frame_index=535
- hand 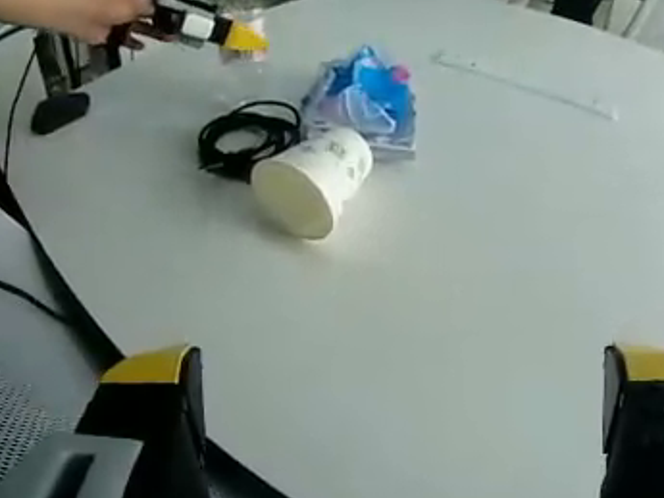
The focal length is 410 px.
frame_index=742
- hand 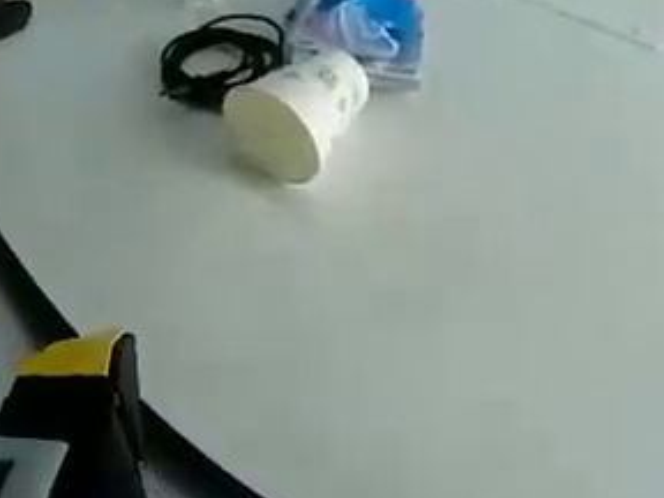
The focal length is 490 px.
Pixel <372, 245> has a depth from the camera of 287 millimeters.
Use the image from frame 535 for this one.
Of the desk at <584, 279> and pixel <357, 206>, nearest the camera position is the desk at <584, 279>.
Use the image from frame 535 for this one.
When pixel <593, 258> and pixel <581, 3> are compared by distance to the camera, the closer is pixel <593, 258>.
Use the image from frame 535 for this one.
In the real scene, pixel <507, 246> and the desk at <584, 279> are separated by 69 millimeters, point to point.
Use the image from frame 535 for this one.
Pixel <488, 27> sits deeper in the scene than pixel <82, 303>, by 434 millimeters.
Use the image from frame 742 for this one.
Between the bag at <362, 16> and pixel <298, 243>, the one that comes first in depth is pixel <298, 243>.
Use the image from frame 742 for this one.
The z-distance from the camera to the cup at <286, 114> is 274 millimeters.
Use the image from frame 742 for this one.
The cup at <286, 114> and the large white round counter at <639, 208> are 253 millimeters apart.
